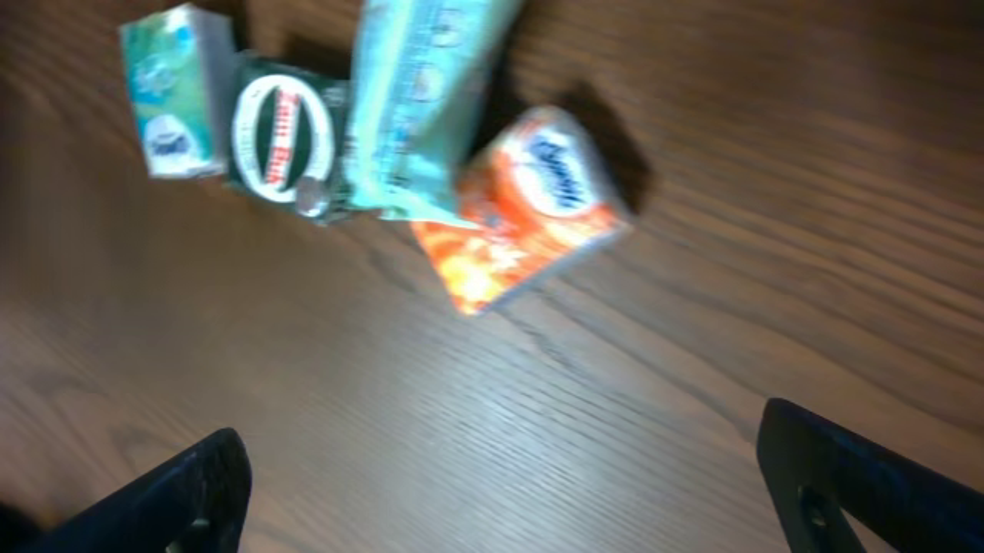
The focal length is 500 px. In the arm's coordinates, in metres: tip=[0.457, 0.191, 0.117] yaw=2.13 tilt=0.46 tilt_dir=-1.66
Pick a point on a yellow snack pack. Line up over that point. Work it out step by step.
Yellow snack pack: at (538, 198)
Going straight down, the gripper lands at: (596, 315)
Offset right in the picture ≈ -0.016 m
Offset up in the picture ≈ 0.049 m
Picture right, in the arm's axes = (cos(yaw), sin(yaw)) = (cos(2.13), sin(2.13)) = (-0.531, 0.848)
Picture up, in the arm's axes = (-sin(yaw), cos(yaw)) = (-0.848, -0.531)
Move = offset right * picture right + offset up * picture up = -0.016 * (-0.531, 0.848) + 0.049 * (-0.848, -0.531) = (-0.033, -0.040) m
Goal = tip + move = (0.457, 0.191) + (-0.033, -0.040) = (0.424, 0.151) m
Length of the move = sqrt((-0.033)^2 + (-0.040)^2) = 0.052 m
Lined up to begin with (within 0.02 m)? 0.052 >= 0.02, so no
